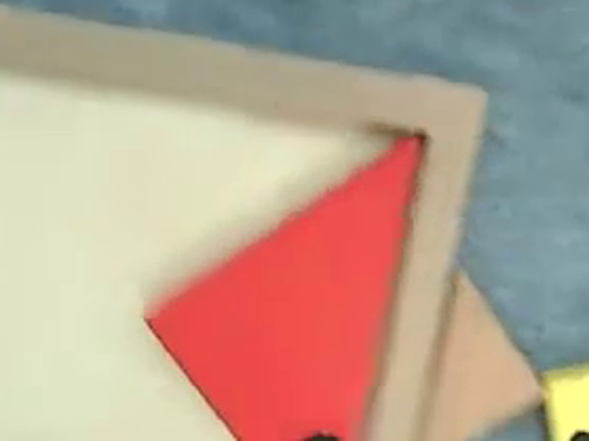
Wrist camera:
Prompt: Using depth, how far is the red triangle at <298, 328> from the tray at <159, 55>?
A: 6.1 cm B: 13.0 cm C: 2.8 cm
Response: A: 6.1 cm

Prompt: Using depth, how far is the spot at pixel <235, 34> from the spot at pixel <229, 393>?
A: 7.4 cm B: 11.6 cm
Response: A: 7.4 cm

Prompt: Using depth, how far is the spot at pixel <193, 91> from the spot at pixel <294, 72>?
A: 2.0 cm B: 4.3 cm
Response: A: 2.0 cm

